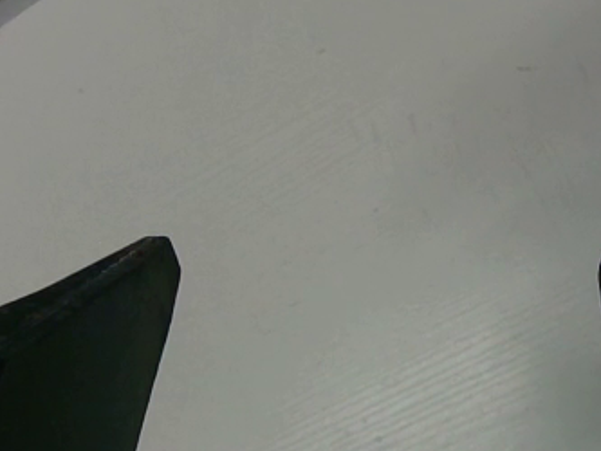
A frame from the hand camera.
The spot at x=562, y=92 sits 13.6 inches from the camera.
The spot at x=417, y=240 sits 14.5 inches from the camera.
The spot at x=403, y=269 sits 14.5 inches from the camera.
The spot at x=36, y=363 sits 4.0 inches from the camera.
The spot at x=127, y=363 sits 5.2 inches from the camera.
